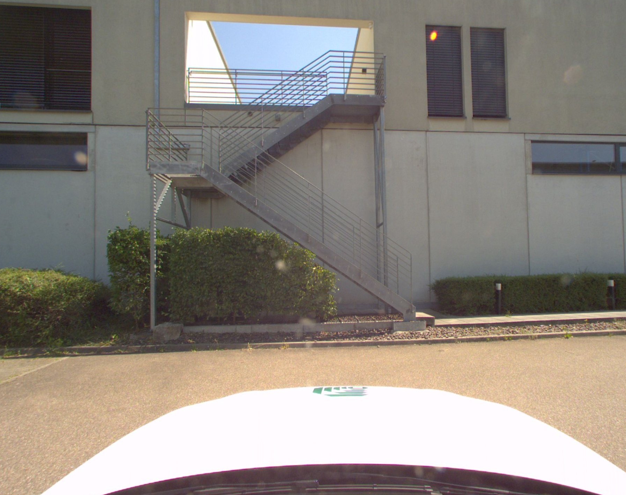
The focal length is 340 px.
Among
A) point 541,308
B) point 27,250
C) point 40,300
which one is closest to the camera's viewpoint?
point 40,300

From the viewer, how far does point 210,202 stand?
900 centimetres

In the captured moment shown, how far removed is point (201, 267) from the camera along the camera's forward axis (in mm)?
6603

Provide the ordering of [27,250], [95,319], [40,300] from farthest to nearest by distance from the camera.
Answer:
[27,250] > [95,319] > [40,300]

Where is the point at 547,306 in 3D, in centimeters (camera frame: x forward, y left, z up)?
(776, -569, -140)

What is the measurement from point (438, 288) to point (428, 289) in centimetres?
52

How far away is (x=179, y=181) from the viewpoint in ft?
25.6

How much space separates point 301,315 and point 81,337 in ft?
13.0

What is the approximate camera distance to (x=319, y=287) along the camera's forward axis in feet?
21.9

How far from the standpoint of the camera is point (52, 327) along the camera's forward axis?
618 cm

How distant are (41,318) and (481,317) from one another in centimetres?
877

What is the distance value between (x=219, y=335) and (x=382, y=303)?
4366 millimetres

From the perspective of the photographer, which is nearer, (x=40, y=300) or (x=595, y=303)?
(x=40, y=300)

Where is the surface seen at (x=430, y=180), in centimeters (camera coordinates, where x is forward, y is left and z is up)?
(910, -325, 182)

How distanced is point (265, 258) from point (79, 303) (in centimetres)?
350

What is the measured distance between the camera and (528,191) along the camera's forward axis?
30.0 feet

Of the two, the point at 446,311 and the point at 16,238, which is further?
the point at 16,238

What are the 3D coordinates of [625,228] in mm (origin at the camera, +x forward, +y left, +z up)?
(9107, -8997, 543)

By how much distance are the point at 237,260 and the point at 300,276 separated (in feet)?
4.12

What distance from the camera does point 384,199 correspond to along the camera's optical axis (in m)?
9.01

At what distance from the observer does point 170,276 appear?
7.29 meters

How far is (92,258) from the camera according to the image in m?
8.88

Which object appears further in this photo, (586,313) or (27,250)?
(27,250)
